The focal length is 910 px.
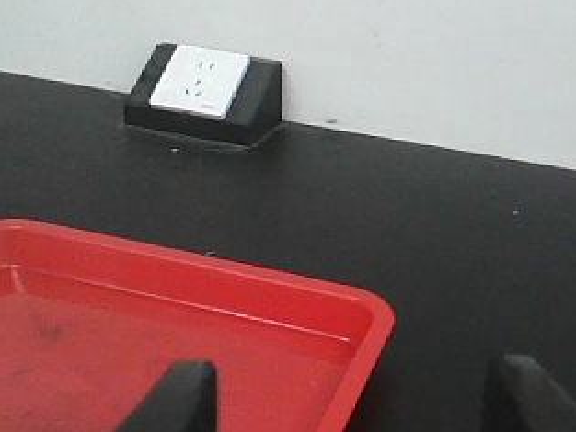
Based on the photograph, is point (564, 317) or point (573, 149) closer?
point (564, 317)

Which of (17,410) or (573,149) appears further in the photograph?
(573,149)

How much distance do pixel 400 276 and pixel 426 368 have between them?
0.123 meters

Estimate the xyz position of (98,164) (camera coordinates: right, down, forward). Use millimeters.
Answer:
(-182, -50, 890)

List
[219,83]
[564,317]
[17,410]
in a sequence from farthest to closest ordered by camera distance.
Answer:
[219,83] > [564,317] > [17,410]

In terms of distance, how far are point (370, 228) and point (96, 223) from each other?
9.15 inches

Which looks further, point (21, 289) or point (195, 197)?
point (195, 197)

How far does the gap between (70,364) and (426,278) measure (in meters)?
0.276

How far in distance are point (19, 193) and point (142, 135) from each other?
0.556 ft

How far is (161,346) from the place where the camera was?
0.619 metres

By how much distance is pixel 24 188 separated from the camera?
0.836m

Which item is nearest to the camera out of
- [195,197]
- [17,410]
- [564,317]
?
[17,410]

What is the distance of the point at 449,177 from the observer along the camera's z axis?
889mm

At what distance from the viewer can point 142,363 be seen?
0.602 metres

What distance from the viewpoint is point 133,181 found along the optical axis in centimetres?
85.9

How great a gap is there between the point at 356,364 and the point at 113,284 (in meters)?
0.217

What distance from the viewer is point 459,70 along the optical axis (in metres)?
0.920

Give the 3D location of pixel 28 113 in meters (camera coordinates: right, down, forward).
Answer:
(-0.279, -0.111, 1.001)

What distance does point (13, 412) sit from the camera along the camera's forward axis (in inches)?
21.86

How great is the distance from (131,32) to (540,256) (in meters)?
0.542

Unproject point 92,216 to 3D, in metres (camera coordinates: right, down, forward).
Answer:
(-0.167, 0.000, 0.793)

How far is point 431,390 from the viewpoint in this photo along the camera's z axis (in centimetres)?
58.4

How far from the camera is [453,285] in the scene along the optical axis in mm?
702
